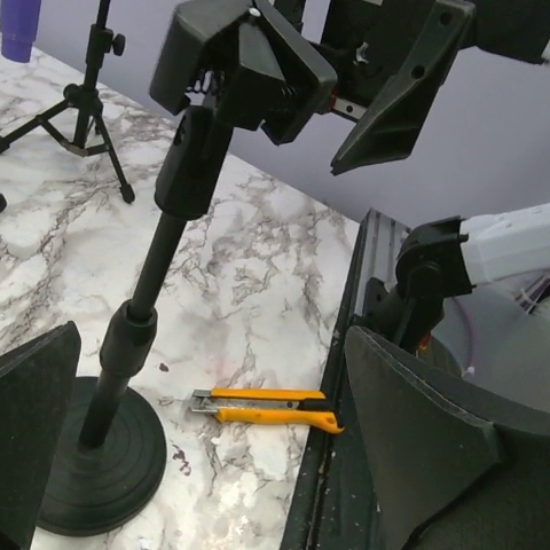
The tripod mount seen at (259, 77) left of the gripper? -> no
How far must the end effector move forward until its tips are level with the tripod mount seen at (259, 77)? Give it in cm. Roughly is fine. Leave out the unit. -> 4
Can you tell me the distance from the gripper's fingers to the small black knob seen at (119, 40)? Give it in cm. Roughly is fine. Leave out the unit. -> 44
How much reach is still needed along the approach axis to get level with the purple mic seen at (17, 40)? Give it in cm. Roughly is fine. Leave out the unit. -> 35
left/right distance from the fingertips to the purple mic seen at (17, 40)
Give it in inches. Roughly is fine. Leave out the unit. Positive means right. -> -7
